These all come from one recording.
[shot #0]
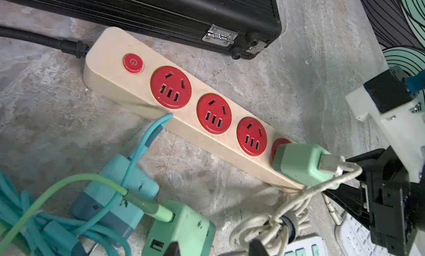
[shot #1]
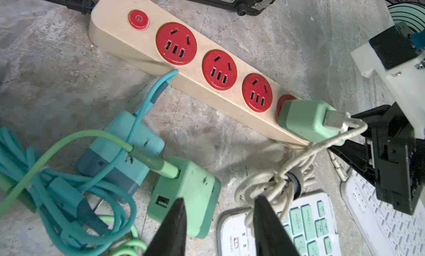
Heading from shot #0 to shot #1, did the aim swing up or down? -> down
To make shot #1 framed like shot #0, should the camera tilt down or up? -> up
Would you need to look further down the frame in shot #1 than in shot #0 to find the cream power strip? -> no
